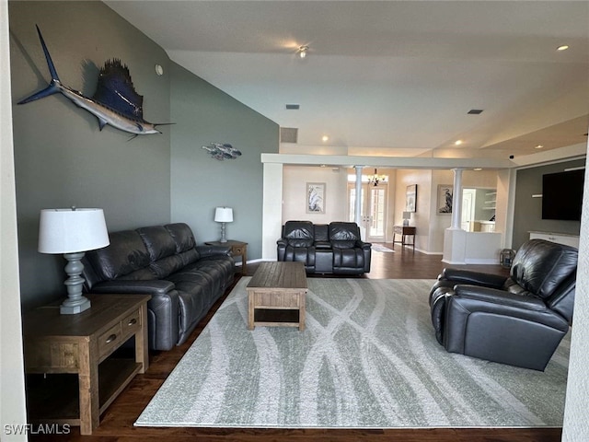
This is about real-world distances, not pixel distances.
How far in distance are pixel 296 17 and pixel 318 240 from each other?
3.70 m

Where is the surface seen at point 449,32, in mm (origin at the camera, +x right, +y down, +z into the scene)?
(1745, -2118, 2945)

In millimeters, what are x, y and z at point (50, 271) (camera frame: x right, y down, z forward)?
(-1982, 407, 2123)

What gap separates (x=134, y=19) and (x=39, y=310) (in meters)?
3.35

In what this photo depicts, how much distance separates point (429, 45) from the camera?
126 inches

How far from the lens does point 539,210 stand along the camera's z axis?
5.55m

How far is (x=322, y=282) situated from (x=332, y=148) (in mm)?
4227

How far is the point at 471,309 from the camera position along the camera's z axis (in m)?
2.10

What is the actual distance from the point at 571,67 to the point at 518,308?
13.8ft

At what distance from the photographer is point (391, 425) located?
1.50 meters

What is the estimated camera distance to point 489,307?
2055 millimetres

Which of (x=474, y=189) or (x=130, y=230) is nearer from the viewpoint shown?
(x=130, y=230)

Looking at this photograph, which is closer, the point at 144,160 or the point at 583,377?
the point at 583,377

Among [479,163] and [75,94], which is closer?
[75,94]

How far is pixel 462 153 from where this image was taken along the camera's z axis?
7.20 metres

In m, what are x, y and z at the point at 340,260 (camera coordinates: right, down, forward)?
(0.83, 0.71, 4.75)

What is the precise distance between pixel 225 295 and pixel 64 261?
1.82m

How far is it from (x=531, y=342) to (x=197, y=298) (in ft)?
9.21

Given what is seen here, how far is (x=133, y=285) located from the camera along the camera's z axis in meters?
2.20

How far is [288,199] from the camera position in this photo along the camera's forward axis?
306 inches

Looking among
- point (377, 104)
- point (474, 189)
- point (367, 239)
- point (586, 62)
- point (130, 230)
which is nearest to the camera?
point (130, 230)

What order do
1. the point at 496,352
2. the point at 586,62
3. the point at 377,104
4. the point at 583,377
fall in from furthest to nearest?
the point at 377,104
the point at 586,62
the point at 496,352
the point at 583,377

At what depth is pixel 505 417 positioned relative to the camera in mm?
1582
